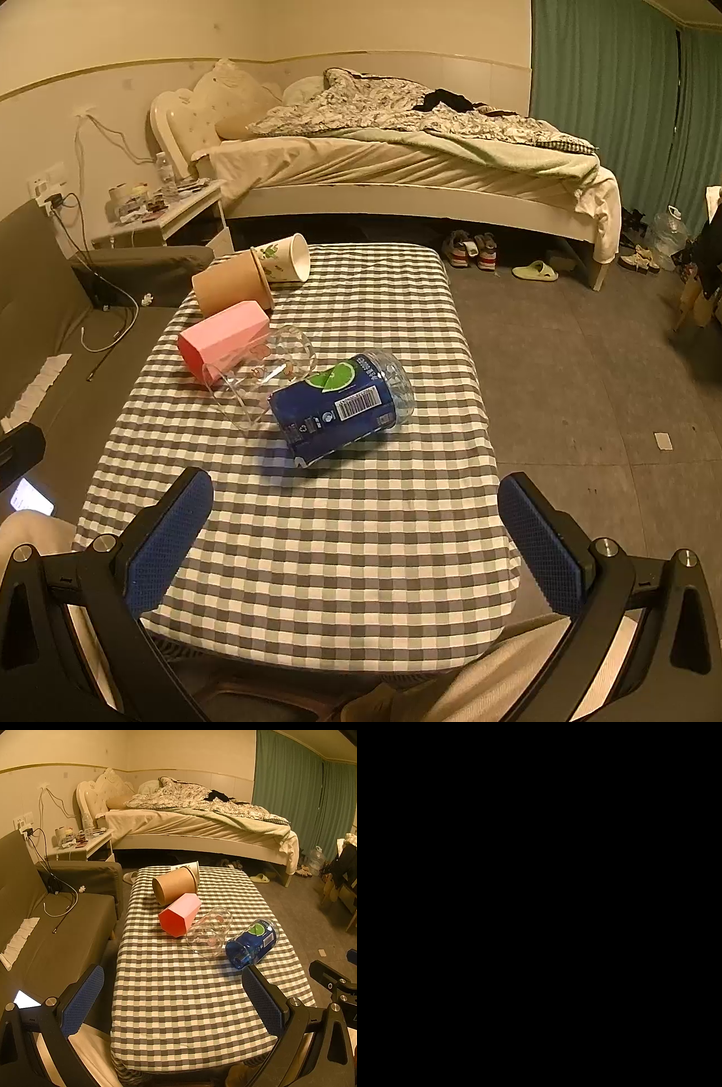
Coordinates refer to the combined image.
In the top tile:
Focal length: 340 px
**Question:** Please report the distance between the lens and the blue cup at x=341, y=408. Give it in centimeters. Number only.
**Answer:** 25.7

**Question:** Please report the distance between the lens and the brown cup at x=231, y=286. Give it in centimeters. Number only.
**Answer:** 38.1

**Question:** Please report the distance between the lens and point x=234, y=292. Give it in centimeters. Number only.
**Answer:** 38.3

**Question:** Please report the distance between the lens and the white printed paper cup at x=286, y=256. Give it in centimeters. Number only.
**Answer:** 44.3

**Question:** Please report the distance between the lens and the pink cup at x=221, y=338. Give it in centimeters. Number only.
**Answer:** 33.0

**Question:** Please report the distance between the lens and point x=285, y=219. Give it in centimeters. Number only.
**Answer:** 161.6

